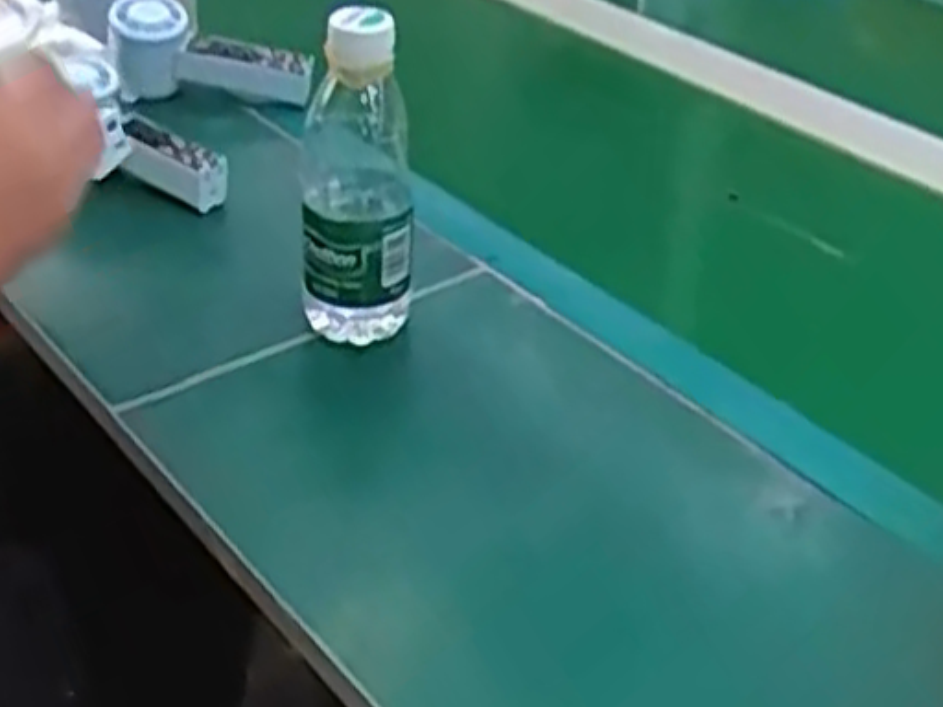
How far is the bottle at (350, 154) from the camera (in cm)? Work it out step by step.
Endpoints: (357, 4), (357, 346)
Real span ≈ 18.4 cm
Span in pixels = 346 - 4 = 342 px
Focal length ≈ 1280 px
Distance = focal length * real span / span in pixels = 1280 * 18.4 / 342 = 68.9 cm
